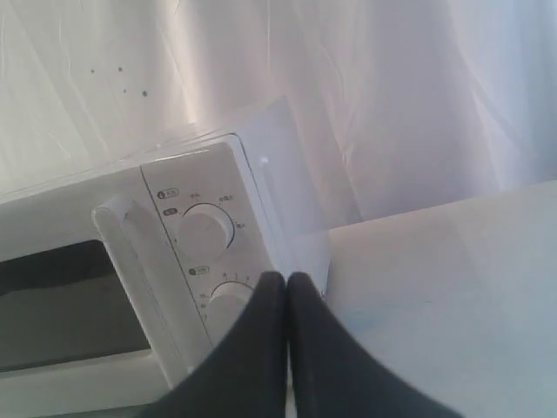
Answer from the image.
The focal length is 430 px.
Distance of point 120,329 from the lens? Answer in a sentence.

From the viewpoint of this photo, point 120,329 is 42.7 cm away.

For point 105,108 and point 345,379, which is farther from the camera? Answer in a sentence.

Between point 105,108 and point 345,379, the one lying at greater depth is point 105,108.

How far off is point 45,225 from whoever took this picture? Answer in a sentence.

From the lens, point 45,225 is about 37.9 cm away.

Can you estimate how far point 120,329 is from point 353,68? Answer in a sentence.

The distance from point 353,68 to point 120,329 is 53.2 cm.

Estimate the real-world distance between point 177,95 and point 437,389. Answer in a sentence.

In the real scene, point 177,95 and point 437,389 are separated by 62.1 cm, point to point.

